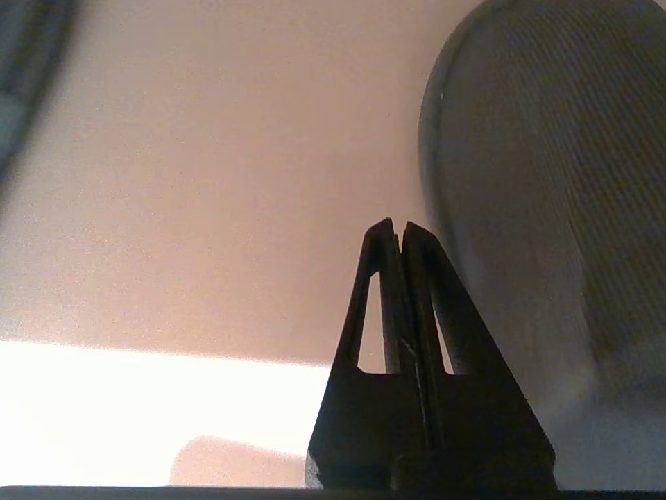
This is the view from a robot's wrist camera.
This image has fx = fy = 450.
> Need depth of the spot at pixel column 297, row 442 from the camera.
5.4 inches
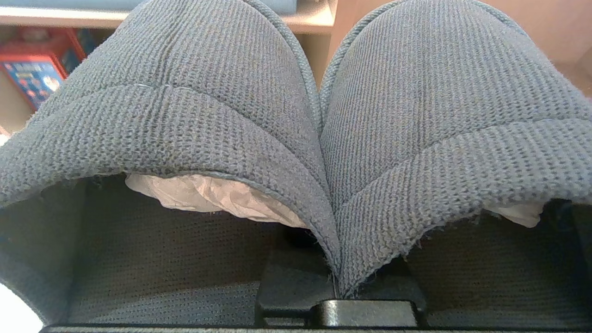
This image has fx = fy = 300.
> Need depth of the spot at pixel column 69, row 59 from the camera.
28.6 inches
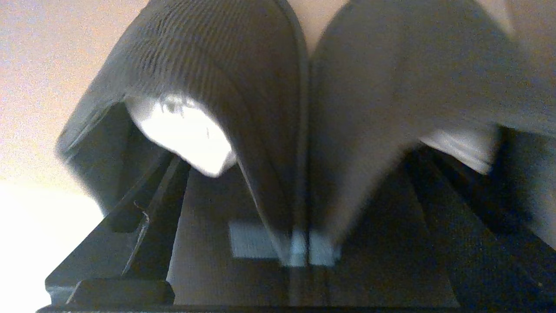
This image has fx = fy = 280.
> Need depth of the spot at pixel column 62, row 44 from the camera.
6.1 inches
